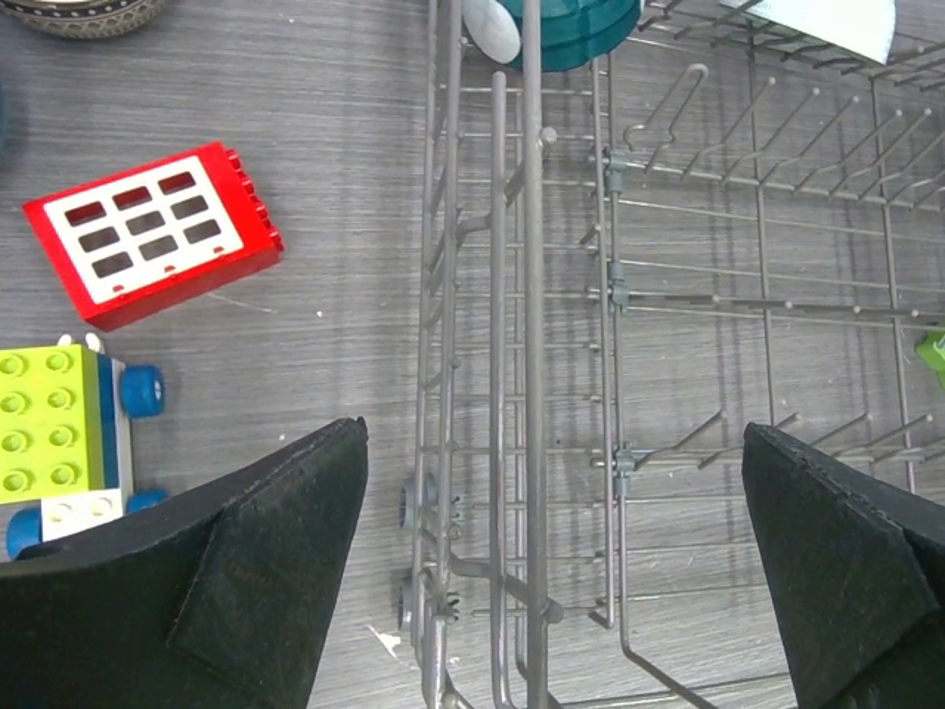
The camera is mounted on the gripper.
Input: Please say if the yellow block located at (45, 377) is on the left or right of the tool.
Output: Left.
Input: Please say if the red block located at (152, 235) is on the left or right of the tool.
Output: Left.
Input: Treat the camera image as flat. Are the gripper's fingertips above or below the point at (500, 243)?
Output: Below.
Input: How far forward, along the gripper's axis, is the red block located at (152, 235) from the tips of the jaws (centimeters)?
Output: 17.1 cm.
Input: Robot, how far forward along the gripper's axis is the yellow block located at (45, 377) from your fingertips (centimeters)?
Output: 8.3 cm.
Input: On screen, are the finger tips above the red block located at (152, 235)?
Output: No.
